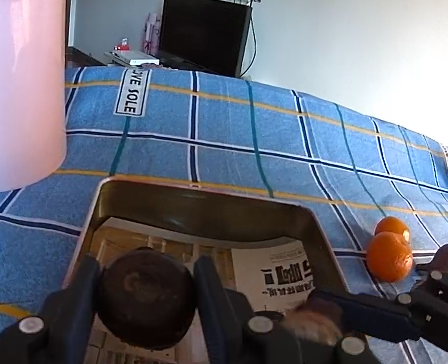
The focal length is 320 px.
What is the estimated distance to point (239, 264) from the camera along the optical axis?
220mm

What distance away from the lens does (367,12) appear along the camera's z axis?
3.904ft

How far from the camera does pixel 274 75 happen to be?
166.6cm

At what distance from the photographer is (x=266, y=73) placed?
1699mm

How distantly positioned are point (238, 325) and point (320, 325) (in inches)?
2.29

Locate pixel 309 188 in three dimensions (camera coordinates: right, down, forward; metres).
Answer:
(0.097, 0.007, 0.348)

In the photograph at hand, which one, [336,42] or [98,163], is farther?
[336,42]

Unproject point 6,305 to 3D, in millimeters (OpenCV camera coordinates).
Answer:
(-116, 70, 133)

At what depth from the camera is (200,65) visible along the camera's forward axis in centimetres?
182.5

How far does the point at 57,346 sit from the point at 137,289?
0.039 m

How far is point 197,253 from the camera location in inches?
8.61

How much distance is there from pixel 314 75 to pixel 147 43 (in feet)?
4.638

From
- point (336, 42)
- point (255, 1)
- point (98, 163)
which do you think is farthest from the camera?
point (255, 1)

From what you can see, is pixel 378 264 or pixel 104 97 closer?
pixel 378 264

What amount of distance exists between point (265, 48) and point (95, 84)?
149.2cm

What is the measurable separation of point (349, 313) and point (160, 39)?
222.8 centimetres

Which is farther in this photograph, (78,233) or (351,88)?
(351,88)

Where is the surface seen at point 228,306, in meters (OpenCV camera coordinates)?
(0.003, 0.037, 0.089)

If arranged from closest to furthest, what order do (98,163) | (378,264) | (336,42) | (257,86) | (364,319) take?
(364,319)
(378,264)
(98,163)
(257,86)
(336,42)

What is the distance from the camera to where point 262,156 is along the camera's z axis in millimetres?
375

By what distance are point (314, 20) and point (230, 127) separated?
133.4cm

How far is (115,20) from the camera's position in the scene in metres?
2.788

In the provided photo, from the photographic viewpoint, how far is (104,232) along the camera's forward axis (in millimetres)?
203
